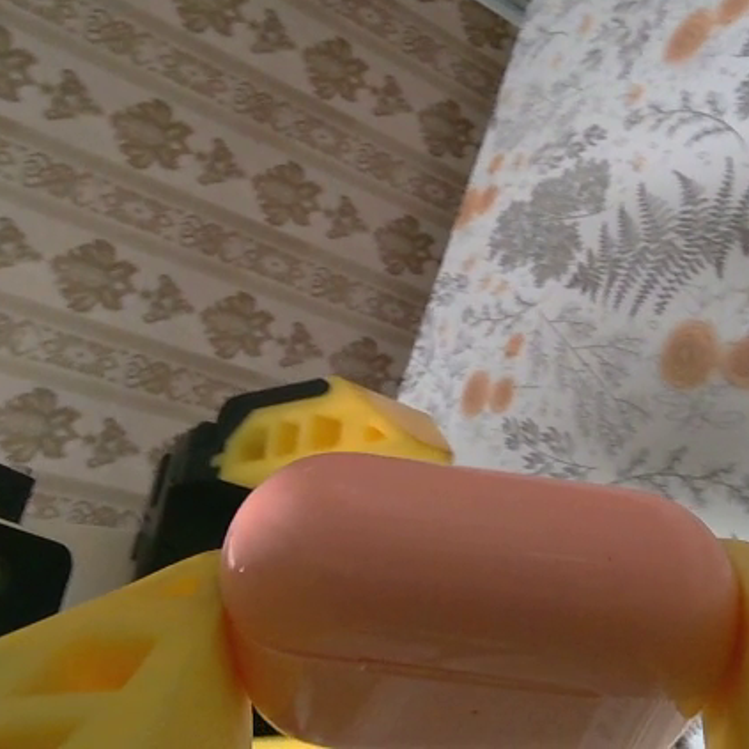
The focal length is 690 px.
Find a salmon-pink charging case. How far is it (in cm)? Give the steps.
Pixel: (416, 606)
Edge pixels: (223, 601), (737, 601)
Apparent span = 737 - 223 = 514 px
Real span ≈ 5.5 cm
Depth = focal length × real span / apparent span = 690 × 5.5 / 514 = 7.4 cm
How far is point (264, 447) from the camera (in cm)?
18.6
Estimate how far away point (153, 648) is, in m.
0.067
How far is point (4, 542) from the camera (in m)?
0.156
